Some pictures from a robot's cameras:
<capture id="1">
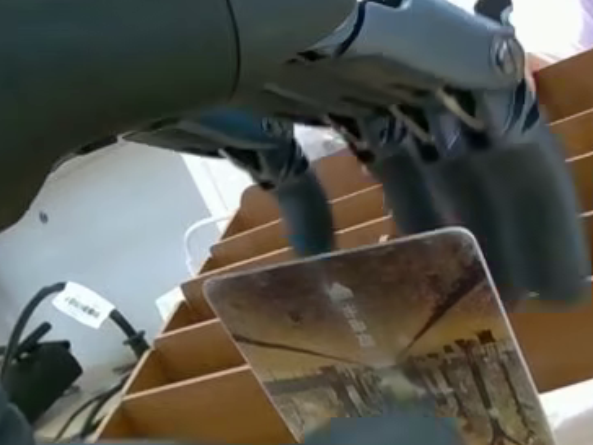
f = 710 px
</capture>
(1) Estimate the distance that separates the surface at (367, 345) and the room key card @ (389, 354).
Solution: 0.4 centimeters
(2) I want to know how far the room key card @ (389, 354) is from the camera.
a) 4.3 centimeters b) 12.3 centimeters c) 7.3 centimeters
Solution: b
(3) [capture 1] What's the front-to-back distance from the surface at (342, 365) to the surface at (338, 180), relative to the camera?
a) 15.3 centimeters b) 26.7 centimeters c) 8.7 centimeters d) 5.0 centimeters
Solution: a
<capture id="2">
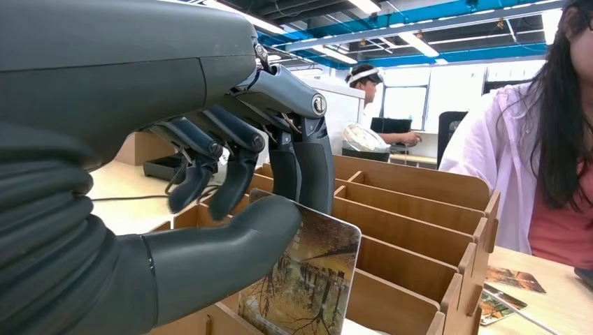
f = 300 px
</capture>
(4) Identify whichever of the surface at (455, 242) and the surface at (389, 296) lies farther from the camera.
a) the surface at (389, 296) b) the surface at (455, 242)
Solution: b
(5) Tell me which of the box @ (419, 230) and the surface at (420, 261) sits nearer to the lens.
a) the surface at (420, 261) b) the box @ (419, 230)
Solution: a
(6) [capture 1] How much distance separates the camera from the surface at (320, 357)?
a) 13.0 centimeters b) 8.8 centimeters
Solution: a
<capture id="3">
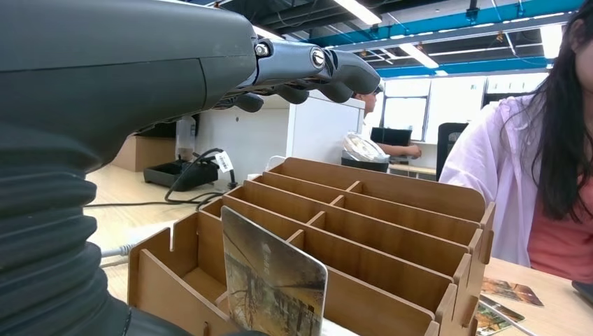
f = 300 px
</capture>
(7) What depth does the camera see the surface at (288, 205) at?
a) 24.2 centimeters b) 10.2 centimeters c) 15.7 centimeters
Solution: a
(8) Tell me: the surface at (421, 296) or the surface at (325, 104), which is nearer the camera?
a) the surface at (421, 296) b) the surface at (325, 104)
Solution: a
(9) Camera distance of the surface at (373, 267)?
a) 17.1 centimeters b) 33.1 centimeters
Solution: a
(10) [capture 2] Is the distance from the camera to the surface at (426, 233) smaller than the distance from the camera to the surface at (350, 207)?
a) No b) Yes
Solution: b
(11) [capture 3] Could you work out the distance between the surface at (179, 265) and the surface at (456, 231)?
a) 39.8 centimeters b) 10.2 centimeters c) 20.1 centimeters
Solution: c
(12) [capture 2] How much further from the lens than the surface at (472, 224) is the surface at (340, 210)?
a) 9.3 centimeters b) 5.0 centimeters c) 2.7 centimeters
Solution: c
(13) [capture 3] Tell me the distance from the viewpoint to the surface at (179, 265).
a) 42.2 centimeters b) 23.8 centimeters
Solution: b
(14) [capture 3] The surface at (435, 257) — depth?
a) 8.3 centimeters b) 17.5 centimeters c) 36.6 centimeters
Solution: b
